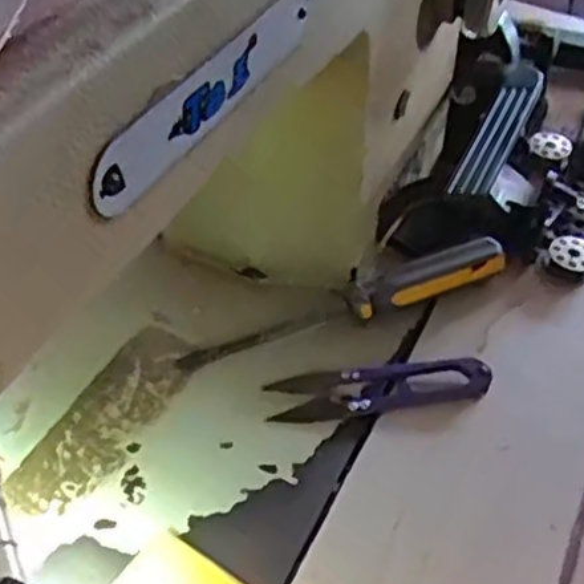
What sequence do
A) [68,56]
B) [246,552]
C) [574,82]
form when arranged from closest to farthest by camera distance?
[68,56], [246,552], [574,82]

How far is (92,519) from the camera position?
33.1cm

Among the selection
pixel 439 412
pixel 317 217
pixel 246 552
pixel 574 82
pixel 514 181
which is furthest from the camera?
pixel 574 82

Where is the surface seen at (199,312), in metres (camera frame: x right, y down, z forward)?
(-0.045, 0.010, 0.406)

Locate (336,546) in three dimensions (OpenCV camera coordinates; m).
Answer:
(0.017, 0.100, 0.327)

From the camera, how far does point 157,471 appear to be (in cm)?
34.8

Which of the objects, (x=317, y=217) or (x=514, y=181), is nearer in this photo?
(x=317, y=217)

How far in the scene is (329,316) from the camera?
40.1 centimetres

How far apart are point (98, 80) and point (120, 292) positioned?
24.2cm

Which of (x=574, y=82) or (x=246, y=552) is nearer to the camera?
(x=246, y=552)

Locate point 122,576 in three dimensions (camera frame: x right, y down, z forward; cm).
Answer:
(-6.3, 10.5, 30.9)

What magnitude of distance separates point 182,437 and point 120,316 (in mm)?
76

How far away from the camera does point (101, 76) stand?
0.593 feet

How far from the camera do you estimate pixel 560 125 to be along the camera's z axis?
54.8cm

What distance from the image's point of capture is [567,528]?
0.338 metres

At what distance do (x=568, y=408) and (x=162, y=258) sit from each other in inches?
8.41

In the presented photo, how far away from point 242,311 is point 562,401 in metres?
0.154

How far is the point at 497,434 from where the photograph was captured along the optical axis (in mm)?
365

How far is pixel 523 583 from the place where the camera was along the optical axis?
1.055ft

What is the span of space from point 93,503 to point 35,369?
7.6cm

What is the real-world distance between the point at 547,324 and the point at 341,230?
112 millimetres

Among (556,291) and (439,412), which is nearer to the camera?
(439,412)

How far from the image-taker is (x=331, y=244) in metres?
0.416
